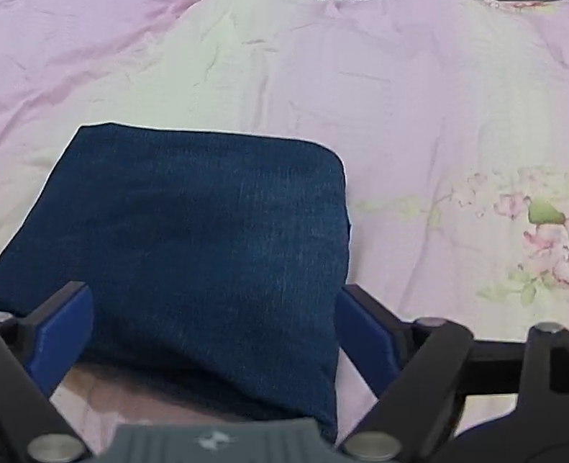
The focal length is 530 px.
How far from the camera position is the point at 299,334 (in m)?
0.33

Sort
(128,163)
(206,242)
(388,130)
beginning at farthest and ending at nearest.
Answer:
(388,130) > (128,163) > (206,242)

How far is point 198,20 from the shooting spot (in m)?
0.84

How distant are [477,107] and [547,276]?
0.25m

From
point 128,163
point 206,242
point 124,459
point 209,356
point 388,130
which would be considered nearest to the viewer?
point 124,459

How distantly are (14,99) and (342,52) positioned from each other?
44.3 centimetres

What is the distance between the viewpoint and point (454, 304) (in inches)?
14.76

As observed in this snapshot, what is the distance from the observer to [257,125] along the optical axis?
1.895 feet

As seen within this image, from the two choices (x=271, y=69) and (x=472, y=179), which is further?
(x=271, y=69)

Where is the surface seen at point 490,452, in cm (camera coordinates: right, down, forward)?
(2.6, 2.8, 6.0)

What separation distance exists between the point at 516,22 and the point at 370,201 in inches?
19.07

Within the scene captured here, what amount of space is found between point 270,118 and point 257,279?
282 millimetres

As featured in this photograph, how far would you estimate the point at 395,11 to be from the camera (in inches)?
31.41

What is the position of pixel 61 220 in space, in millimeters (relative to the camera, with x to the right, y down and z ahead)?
(-188, -7, 431)

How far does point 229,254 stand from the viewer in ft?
1.22

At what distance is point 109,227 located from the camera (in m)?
0.42

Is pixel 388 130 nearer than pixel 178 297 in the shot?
No

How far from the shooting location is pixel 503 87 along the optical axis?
595 mm

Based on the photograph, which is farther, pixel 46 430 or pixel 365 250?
pixel 365 250

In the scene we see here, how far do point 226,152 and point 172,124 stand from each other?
172 mm

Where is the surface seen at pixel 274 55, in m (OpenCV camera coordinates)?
(-0.011, -0.239, 0.710)

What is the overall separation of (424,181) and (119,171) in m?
0.28

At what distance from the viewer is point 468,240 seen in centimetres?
42.5
